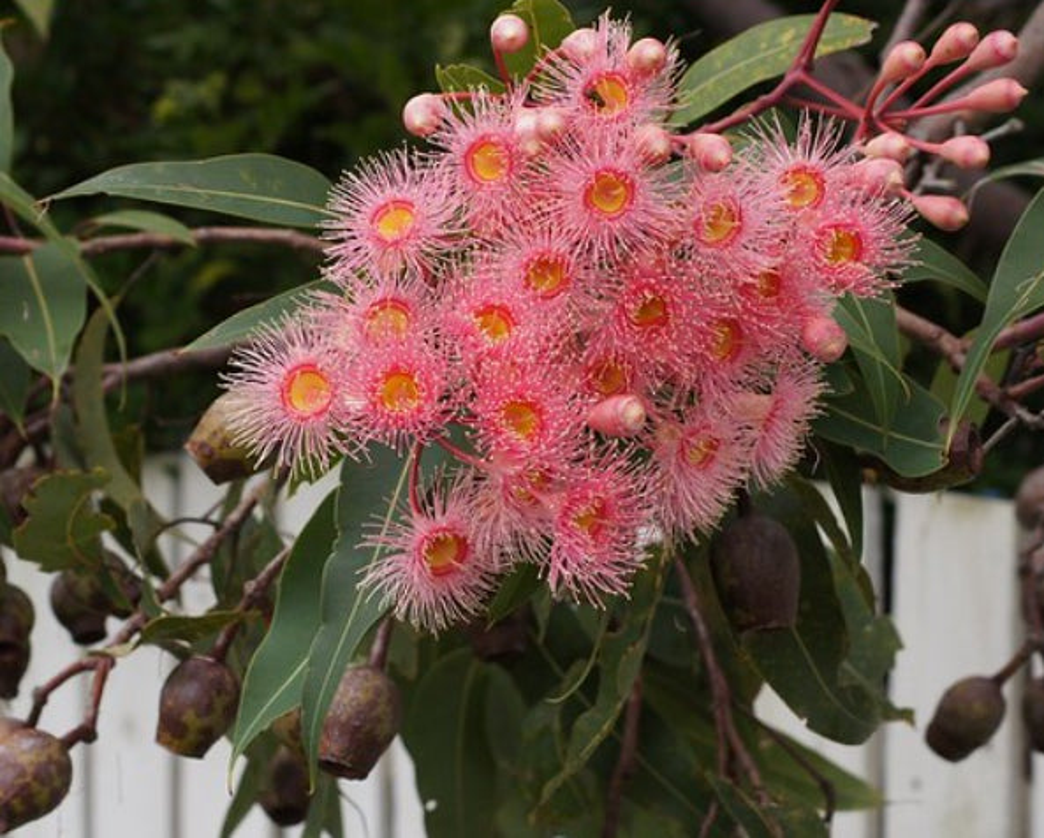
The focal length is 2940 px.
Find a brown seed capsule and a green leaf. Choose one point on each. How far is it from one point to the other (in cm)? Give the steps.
Brown seed capsule: at (360, 722), depth ≈ 82.2 cm
Green leaf: at (344, 587), depth ≈ 77.0 cm
Difference in the image plane ≈ 4.1 cm
Depth difference = 82.2 - 77.0 = 5.2 cm
Distance = √(difference in the image plane² + depth difference²) = √(4.1² + 5.2²) = 6.6 cm
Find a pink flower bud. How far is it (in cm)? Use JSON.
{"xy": [995, 95], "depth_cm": 77.0}
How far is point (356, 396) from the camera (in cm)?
72.3
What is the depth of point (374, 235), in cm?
74.2
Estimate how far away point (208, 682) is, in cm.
84.4
